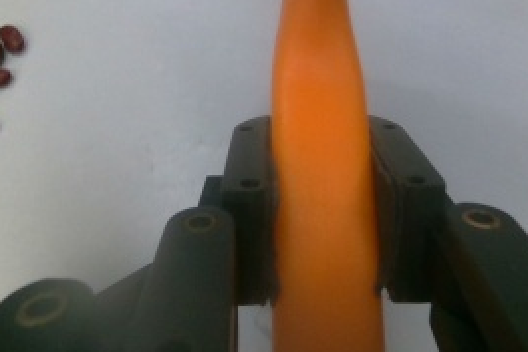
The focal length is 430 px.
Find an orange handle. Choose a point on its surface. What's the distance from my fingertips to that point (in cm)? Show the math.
Where the fingertips would meet: at (309, 151), depth ≈ 11.2 cm
Orange handle: at (326, 309), depth ≈ 7.1 cm
Forward = object depth - fingertip depth = 7.1 - 11.2 = -4.1 cm
Right of the fingertips ≈ 0.0 cm
Down from the fingertips ≈ 2.4 cm
Total distance = √(forward² + right² + down²) = √((-4.1)² + 0.0² + 2.4²) = 4.8 cm
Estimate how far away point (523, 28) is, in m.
0.194
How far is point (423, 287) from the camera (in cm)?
7.5
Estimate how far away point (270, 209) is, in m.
0.078
